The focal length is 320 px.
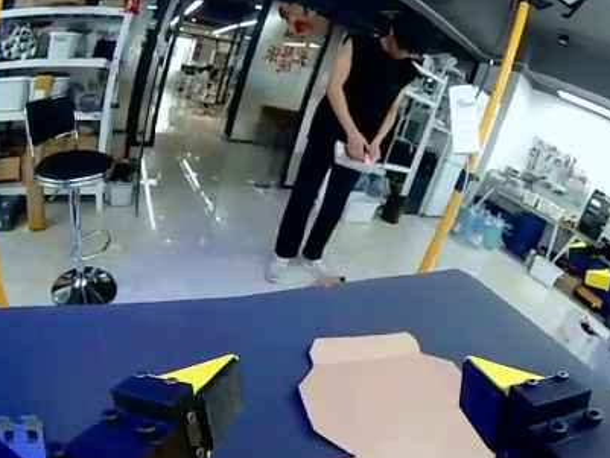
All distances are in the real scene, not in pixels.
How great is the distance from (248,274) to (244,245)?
0.34 meters

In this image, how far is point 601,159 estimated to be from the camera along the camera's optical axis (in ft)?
9.58

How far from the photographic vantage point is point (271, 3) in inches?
110.88

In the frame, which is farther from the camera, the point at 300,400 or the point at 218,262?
the point at 218,262

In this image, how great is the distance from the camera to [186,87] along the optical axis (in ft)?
14.86

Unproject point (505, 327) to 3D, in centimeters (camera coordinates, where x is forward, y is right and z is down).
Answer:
(57.9, 43.4, 21.6)

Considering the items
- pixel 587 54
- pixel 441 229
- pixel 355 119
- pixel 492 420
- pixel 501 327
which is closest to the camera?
pixel 492 420

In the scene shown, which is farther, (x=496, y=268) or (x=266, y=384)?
(x=496, y=268)

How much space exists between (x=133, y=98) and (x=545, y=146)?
516.8cm

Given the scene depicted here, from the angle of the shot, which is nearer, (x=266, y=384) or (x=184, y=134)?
(x=266, y=384)

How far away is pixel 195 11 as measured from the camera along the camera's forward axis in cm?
369.4

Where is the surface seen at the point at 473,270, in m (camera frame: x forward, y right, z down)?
(2.887, 1.683, 0.405)

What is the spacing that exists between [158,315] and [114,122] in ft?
8.09

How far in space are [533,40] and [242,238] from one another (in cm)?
499.0

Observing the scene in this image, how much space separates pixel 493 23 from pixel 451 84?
1.29m

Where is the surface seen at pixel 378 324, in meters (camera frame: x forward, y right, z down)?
(0.504, 0.118, 0.159)

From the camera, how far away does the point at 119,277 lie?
152.9cm

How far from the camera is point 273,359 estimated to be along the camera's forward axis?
38.6 cm

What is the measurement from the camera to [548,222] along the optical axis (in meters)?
3.41

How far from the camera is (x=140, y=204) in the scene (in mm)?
2312

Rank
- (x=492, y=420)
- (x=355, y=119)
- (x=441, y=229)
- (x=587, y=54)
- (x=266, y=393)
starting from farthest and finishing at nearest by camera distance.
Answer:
1. (x=587, y=54)
2. (x=355, y=119)
3. (x=441, y=229)
4. (x=266, y=393)
5. (x=492, y=420)

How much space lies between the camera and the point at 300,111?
3.36 m

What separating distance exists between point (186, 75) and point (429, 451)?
5.35 meters
